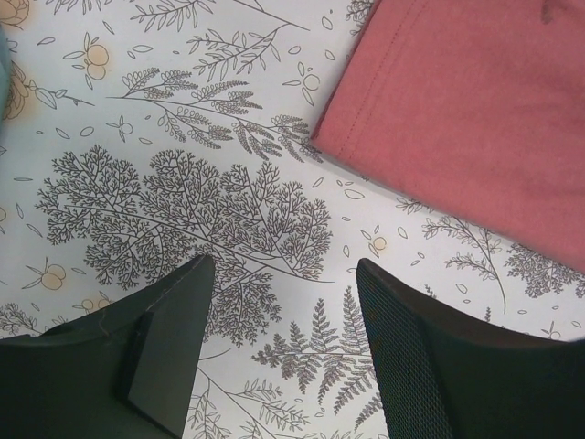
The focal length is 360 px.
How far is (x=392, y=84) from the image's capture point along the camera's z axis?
18.0 centimetres

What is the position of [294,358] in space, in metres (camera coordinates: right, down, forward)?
(0.006, 0.080, 0.212)

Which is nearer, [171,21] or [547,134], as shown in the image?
[171,21]

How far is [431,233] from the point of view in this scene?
203 millimetres

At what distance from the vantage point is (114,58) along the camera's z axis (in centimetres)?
17.5

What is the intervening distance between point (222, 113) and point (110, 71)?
5.8 cm

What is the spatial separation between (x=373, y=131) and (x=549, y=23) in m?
0.110

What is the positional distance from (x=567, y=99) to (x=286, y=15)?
158 mm

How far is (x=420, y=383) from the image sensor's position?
7.7 centimetres

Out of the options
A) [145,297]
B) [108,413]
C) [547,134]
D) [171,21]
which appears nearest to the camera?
[108,413]

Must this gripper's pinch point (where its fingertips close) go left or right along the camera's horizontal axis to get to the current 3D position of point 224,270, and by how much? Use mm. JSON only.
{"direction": "left", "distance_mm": 32}

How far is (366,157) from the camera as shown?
0.180 meters

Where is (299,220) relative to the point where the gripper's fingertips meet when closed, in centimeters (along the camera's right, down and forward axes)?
(0.9, -1.9, 4.7)

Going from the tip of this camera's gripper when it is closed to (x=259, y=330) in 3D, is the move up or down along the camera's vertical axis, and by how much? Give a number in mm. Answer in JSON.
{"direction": "down", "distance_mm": 44}

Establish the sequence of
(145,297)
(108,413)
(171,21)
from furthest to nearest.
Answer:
(171,21), (145,297), (108,413)

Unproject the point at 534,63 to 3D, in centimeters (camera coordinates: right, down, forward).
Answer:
(13.2, -8.5, 18.8)

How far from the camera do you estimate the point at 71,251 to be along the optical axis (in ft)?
0.627

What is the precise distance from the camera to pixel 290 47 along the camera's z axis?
17.9 cm

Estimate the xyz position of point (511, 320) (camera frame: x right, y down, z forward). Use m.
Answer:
(0.138, 0.060, 0.217)

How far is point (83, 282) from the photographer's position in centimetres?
19.5

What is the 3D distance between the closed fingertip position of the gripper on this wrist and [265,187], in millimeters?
57

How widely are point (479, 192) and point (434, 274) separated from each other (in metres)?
0.053

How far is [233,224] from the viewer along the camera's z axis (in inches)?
7.65

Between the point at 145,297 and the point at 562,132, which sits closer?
the point at 145,297

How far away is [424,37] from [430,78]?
20 millimetres

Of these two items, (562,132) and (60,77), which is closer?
(60,77)

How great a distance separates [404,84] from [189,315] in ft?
0.495
